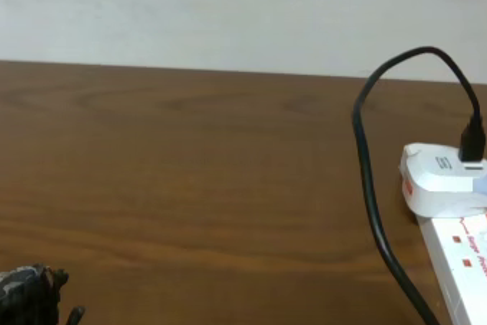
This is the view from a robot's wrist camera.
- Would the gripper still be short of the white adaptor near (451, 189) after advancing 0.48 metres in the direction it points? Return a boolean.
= false
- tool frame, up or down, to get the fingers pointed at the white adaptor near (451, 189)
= down
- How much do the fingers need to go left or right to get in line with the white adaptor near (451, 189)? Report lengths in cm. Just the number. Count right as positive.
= 12.1
